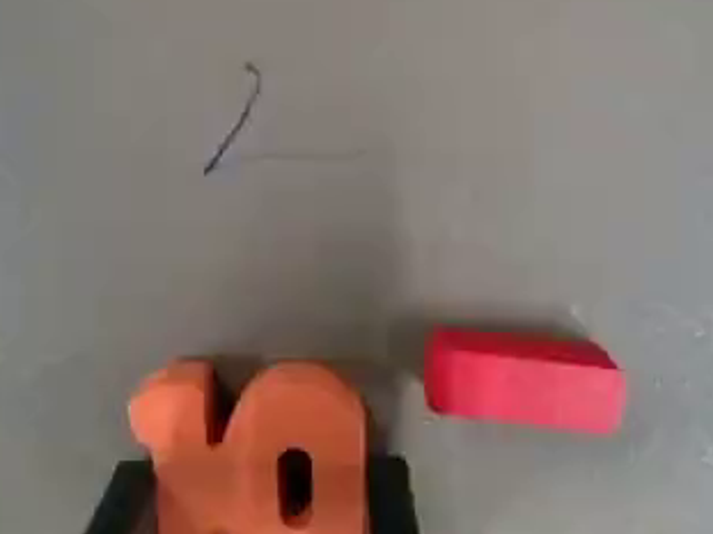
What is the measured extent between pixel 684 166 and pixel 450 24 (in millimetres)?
46

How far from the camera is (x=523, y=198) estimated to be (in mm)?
152

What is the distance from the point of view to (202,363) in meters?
0.157

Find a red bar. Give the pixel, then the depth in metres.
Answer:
(523,381), 0.147 metres

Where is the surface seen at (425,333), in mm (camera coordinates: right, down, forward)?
(12, 11, 158)

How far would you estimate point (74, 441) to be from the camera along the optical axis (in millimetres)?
163

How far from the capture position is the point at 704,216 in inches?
5.98

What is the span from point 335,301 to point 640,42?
0.220 ft

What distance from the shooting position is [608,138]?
0.489 feet

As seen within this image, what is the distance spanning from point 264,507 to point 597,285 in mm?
68

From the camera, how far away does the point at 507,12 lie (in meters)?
0.145

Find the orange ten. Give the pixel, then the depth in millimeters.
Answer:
(262,477), 151 millimeters

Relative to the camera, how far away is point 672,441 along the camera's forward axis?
0.161 metres

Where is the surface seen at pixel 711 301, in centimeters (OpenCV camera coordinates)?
(6.1, 0.6, 15.5)

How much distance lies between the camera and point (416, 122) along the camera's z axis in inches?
5.87
